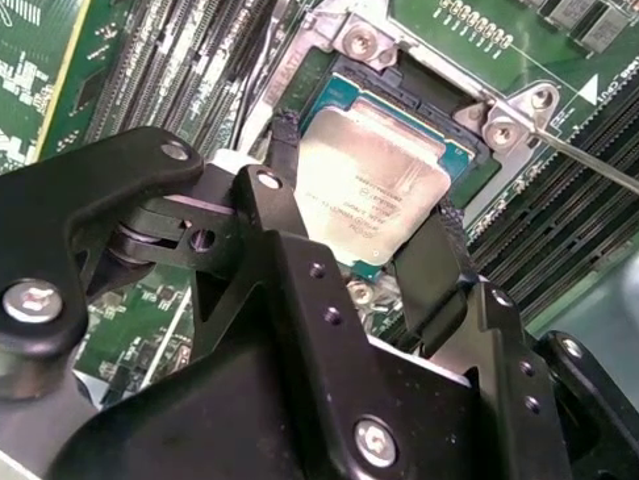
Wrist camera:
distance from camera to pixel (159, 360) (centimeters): 21.4
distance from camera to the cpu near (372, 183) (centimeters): 14.3
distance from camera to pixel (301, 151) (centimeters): 13.9
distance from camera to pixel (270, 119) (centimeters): 14.8
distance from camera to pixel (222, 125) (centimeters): 14.9
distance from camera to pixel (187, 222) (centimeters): 10.2
